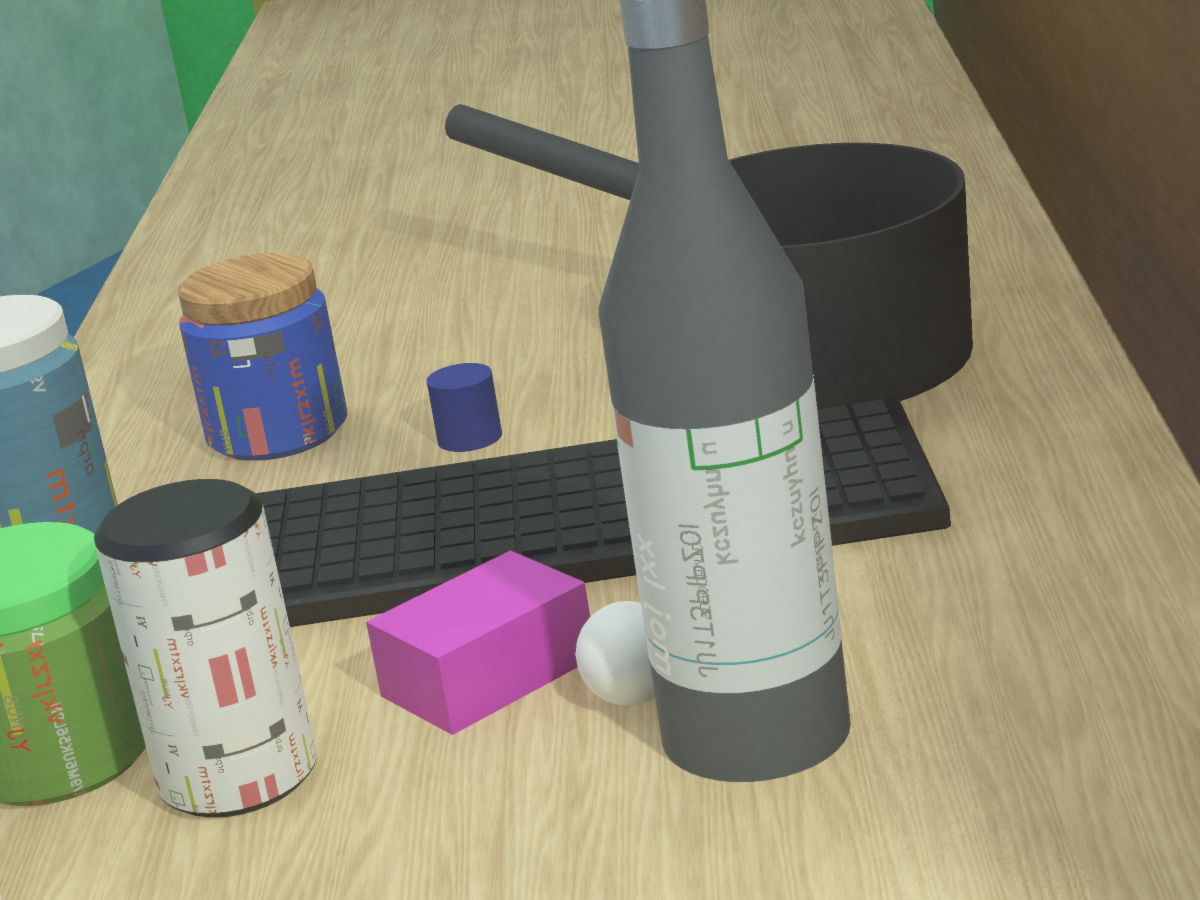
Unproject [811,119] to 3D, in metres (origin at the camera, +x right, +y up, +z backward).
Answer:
(0.154, 0.241, -1.681)

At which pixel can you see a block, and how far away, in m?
(479,641), 0.948 m

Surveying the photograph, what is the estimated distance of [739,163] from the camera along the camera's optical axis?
1301 millimetres

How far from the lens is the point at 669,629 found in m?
0.87

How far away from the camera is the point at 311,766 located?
93.2cm

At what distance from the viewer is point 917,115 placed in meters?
1.65

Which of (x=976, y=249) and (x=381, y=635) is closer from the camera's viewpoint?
(x=381, y=635)

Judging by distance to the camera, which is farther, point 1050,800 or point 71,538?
point 71,538

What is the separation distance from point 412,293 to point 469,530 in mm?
396

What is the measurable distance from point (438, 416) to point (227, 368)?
0.375 feet

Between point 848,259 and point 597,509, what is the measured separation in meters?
0.19

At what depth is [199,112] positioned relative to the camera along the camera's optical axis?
15.786 feet

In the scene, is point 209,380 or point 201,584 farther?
point 209,380

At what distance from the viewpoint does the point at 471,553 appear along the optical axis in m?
1.06

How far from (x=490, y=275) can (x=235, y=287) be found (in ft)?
0.91

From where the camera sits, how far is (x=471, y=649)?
3.105 ft

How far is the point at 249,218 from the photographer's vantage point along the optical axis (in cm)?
164.9

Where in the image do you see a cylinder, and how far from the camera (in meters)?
(464, 407), 1.205 meters

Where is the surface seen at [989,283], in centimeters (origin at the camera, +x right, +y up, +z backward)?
(22.5, 9.6, -133.3)
